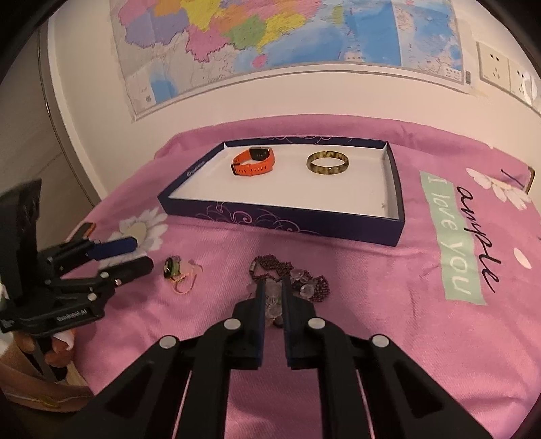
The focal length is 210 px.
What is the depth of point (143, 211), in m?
0.301
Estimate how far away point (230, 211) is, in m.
0.214
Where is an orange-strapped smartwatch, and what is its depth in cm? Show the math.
Location: (262, 154)
Endpoints: (231, 164), (274, 157)
Apparent span = √((274 - 231)² + (164 - 157)²) = 44 px
True span ≈ 6.6 cm
Distance from the camera = focal length × true span / apparent span = 210 × 6.6 / 44 = 31.5 cm
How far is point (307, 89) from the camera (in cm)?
33.5
